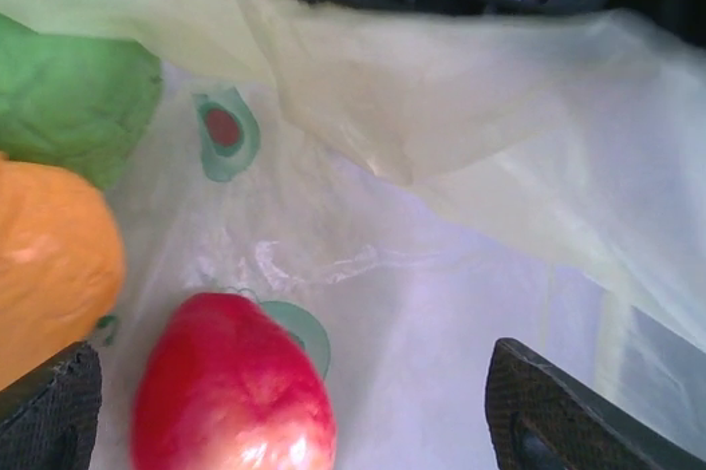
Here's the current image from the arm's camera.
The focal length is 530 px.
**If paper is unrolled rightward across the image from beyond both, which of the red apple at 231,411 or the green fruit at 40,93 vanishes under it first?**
the green fruit

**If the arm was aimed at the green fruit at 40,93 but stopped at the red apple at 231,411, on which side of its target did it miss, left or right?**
right

